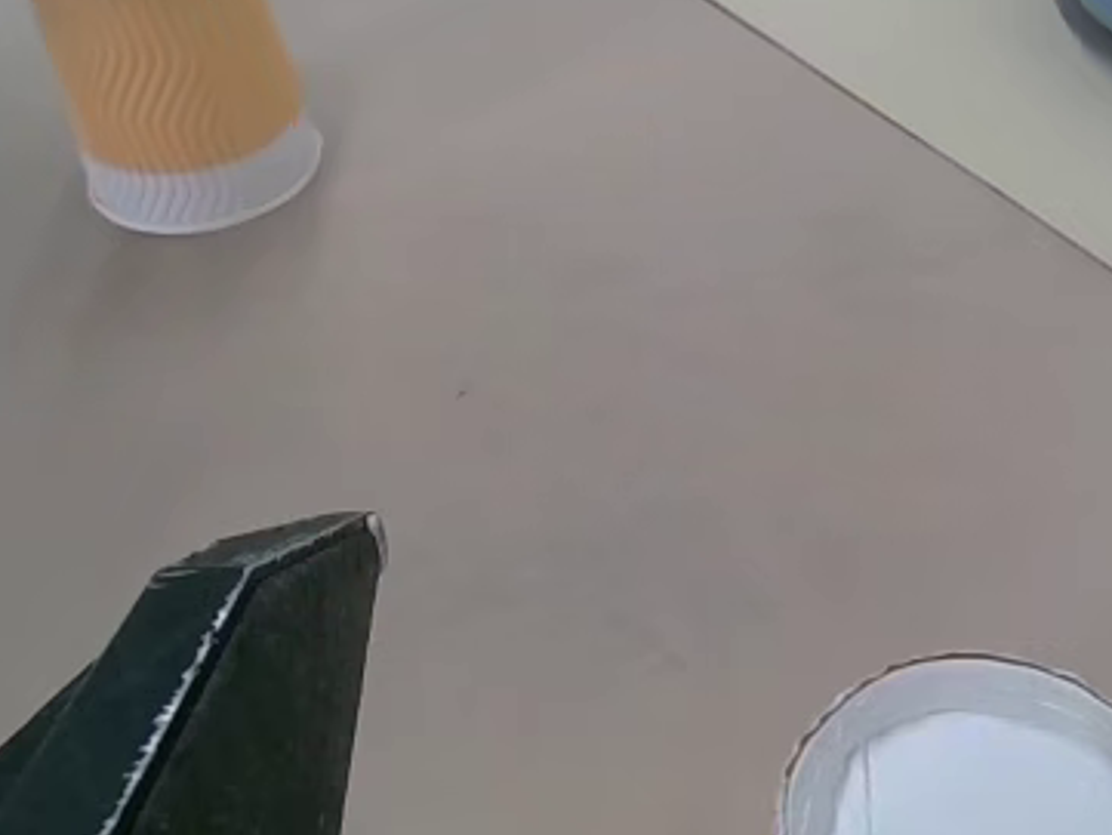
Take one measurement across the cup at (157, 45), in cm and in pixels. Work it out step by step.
True size ≈ 5.8 cm
Opposite edges: (63, 80), (265, 6)
Size in pixels = sqrt((265 - 63)^2 + (80 - 6)^2) = 215 px
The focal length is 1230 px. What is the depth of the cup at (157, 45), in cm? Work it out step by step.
Distance from the camera = focal length * true size / size in pixels = 1230 * 5.8 / 215 = 33.2 cm
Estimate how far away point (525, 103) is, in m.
0.406
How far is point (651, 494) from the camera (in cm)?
29.1
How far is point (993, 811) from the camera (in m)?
0.144
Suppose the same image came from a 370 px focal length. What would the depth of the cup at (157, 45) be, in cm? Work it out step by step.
Distance from the camera = focal length * true size / size in pixels = 370 * 5.8 / 215 = 10.0 cm
